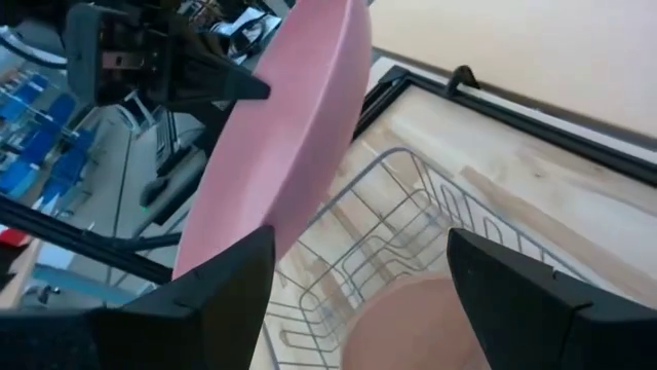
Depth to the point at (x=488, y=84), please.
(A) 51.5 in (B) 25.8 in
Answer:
(B)
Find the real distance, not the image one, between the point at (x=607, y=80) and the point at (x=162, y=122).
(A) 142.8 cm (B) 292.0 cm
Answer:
(A)
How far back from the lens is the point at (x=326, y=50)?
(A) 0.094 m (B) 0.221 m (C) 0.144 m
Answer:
(B)
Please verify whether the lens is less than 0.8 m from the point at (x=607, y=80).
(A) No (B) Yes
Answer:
(B)
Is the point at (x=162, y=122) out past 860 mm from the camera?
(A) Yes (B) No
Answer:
(A)
